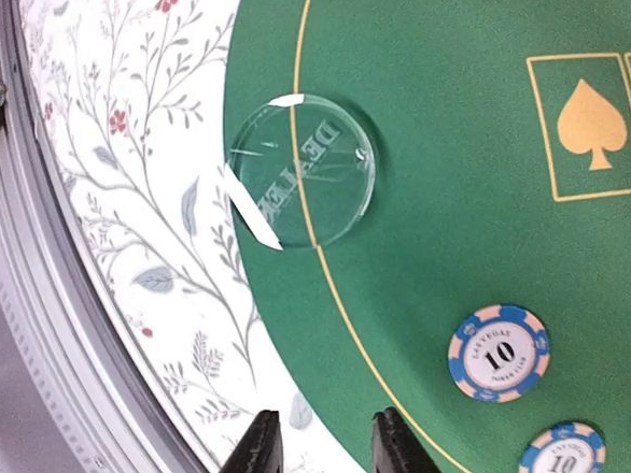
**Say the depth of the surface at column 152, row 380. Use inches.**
7.4 inches

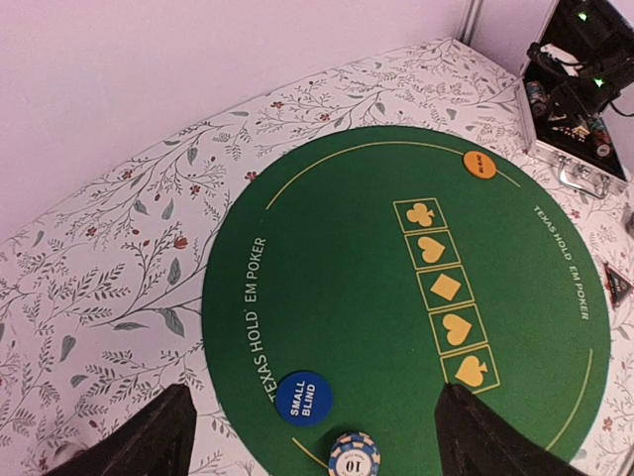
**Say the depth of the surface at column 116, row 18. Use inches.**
10.7 inches

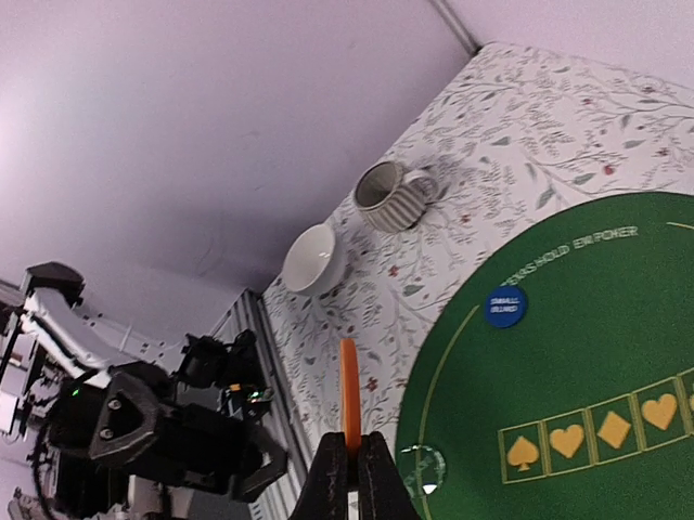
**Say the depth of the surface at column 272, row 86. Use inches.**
23.7 inches

